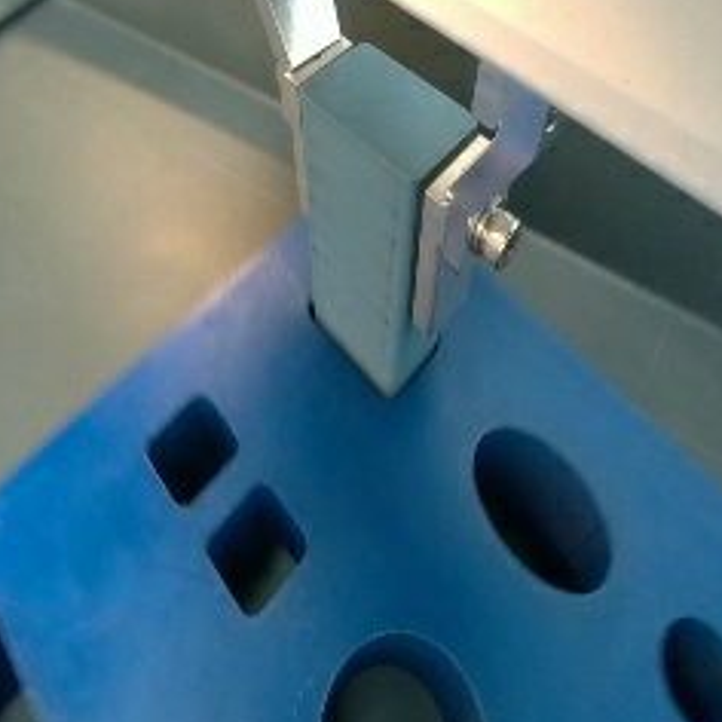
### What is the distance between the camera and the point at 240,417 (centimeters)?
Estimated at 15.5 centimeters.

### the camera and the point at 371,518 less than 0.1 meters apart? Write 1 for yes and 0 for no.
0

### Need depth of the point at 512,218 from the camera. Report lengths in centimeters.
Depth: 10.6 centimeters.

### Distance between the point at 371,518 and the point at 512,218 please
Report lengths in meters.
0.077 meters or so.

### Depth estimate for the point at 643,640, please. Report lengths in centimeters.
Depth: 13.3 centimeters.

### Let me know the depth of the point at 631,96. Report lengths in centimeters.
Close to 6.6 centimeters.

